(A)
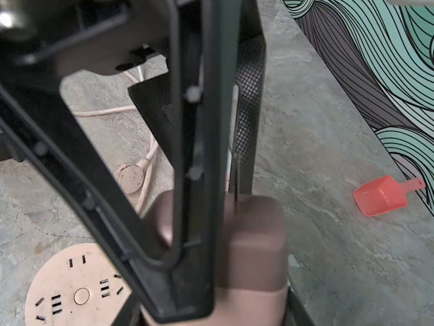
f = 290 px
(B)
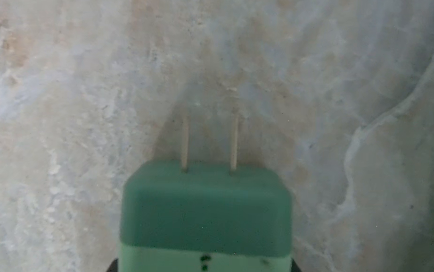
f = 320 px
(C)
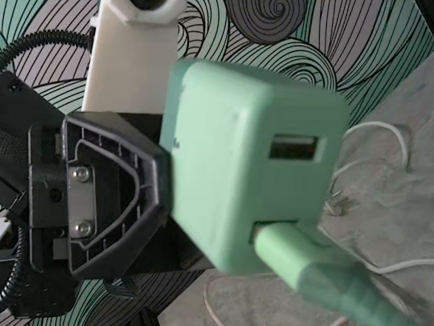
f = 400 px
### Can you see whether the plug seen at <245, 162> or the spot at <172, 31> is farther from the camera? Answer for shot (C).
The spot at <172, 31>.

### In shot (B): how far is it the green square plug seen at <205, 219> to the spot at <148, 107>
41 mm.

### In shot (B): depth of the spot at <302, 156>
101 mm.

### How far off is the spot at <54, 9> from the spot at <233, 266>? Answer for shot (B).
89 mm.

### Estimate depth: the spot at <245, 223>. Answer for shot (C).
89 mm.

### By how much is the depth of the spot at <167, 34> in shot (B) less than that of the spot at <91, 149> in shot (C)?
62 mm.

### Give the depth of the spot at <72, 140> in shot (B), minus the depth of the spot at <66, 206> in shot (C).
-72 mm.

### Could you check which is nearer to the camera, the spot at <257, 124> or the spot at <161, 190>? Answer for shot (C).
The spot at <257, 124>.

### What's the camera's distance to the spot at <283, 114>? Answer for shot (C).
85 mm.

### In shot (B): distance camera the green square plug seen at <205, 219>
75 mm.

